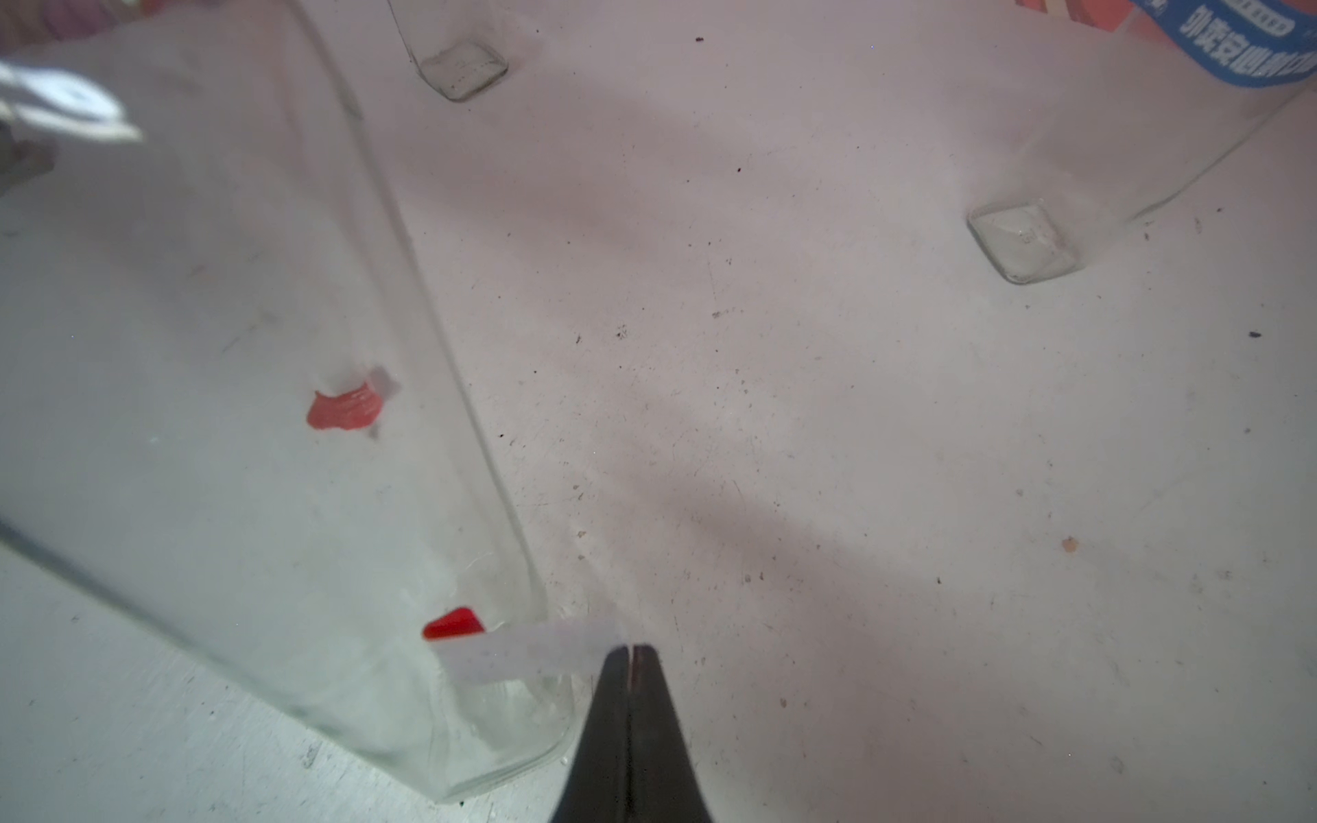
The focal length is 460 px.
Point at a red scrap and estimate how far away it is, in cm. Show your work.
Location: (350, 413)
Opposite edges: (306, 416), (382, 402)
Size in the image = sqrt((382 - 306)**2 + (416 - 402)**2) = 77 px
Real size ~ 3.8 cm
Distance = focal length * real size / size in the image = 460 * 3.8 / 77 = 22.7 cm
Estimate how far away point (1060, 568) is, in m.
0.20
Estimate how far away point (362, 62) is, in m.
0.34
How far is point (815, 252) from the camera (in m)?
0.27
